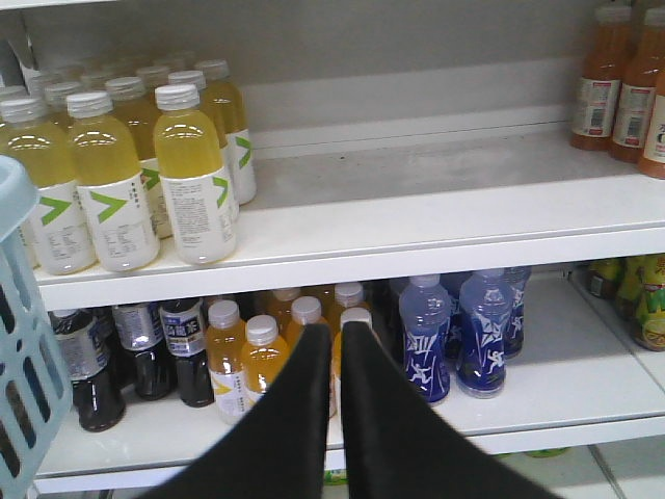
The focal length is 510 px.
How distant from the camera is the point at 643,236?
57.2 centimetres

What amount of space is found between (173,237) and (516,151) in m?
0.53

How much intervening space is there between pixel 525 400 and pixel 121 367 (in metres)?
0.59

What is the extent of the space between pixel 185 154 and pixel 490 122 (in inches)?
21.57

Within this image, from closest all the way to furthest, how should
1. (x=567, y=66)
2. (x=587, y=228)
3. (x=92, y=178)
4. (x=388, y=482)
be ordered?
1. (x=388, y=482)
2. (x=92, y=178)
3. (x=587, y=228)
4. (x=567, y=66)

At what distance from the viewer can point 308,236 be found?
60.8cm

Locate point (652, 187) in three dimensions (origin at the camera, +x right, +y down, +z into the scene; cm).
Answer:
(40.6, -5.9, 65.5)

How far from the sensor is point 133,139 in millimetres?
530

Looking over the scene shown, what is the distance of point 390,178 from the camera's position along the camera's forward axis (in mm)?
746

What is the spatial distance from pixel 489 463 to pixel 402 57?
31.25 inches

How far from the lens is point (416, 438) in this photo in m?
0.07

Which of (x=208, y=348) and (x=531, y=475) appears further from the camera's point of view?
(x=531, y=475)

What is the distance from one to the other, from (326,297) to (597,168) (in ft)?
1.36

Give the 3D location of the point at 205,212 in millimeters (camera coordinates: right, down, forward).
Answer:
(-128, -22, 530)

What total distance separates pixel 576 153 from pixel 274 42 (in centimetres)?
47.8

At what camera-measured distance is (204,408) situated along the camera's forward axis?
78.2cm

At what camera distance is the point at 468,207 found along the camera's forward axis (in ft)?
2.11

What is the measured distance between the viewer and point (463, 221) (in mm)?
611

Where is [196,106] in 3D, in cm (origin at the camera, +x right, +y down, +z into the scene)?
(-13.1, -12.6, 51.1)

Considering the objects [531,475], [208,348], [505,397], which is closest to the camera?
[208,348]

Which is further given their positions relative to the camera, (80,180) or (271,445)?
(80,180)

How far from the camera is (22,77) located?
2.540 ft

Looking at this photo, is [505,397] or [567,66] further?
[567,66]
